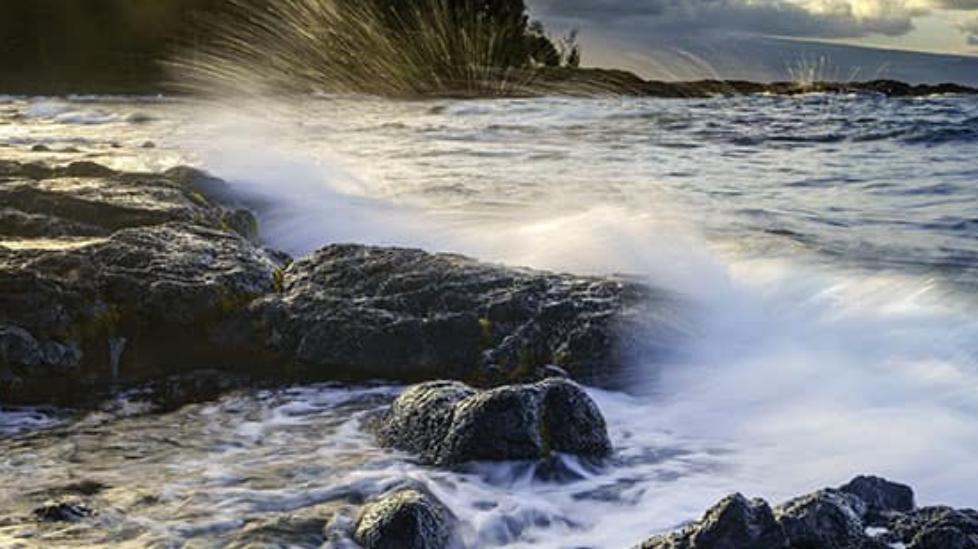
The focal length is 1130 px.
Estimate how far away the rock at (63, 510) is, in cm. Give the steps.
Endpoints: (32, 512), (93, 510)
True size ≈ 22.3 cm
Size in the image = √((93 − 32)² + (512 − 510)²) = 61 px
Distance = focal length × true size / size in the image = 1130 × 22.3 / 61 = 413.1 cm
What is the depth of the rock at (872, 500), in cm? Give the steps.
Endpoints: (837, 489), (916, 503)
True size ≈ 30.4 cm
Size in the image = √((916 − 837)² + (503 − 489)²) = 80 px
Distance = focal length × true size / size in the image = 1130 × 30.4 / 80 = 429.4 cm
